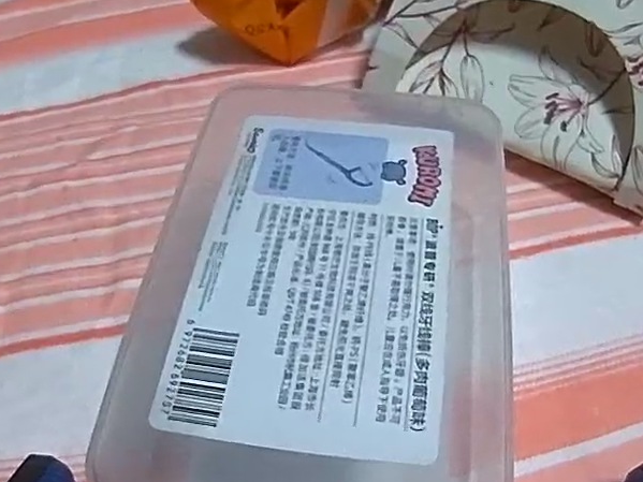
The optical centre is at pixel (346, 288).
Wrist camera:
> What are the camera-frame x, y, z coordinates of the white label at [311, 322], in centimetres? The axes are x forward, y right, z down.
(9.4, -0.5, 0.6)
